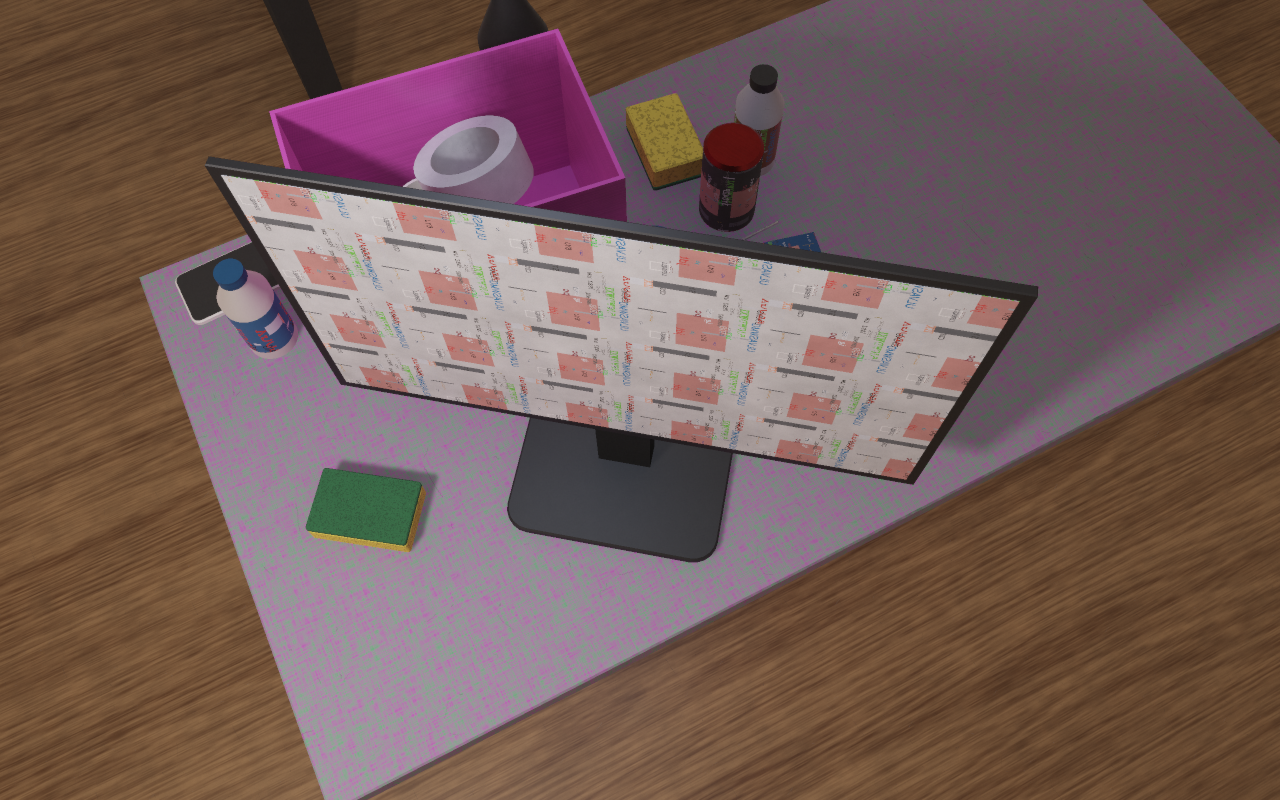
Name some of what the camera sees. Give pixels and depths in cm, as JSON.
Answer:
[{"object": "monitor", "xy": [626, 344], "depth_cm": 82.7}]

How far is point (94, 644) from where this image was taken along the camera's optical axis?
6.011ft

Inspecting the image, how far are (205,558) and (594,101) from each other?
1.149 meters

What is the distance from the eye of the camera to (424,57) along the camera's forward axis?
2388 millimetres

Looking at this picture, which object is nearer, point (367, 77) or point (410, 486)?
point (410, 486)

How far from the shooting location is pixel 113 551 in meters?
1.903

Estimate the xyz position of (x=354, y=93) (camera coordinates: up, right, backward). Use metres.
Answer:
(0.306, -0.285, -1.040)

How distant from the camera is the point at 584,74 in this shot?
2.363 m

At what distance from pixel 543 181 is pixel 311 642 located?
0.588 m

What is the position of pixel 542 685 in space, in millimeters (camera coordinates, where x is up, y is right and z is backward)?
(-276, -94, -1008)

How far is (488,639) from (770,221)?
1.891 feet

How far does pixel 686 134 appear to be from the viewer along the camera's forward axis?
1236 mm

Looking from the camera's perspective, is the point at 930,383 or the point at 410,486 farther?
the point at 410,486

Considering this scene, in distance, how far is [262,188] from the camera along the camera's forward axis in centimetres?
72.1

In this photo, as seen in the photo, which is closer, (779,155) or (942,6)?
(779,155)

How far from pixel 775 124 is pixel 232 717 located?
1343mm

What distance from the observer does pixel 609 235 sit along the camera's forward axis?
27.22 inches

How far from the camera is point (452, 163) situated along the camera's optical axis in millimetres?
1109
